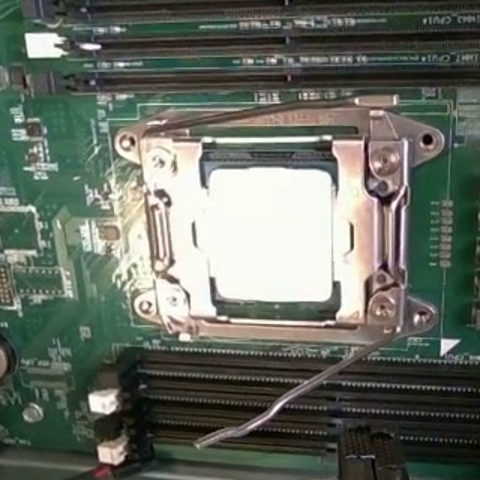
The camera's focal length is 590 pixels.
Query: Before I do anything, I need to know how wide the cpu is.
Result: around 0.043 meters
Query: Along the viewing direction, how far away is the cpu?
Result: around 0.182 meters
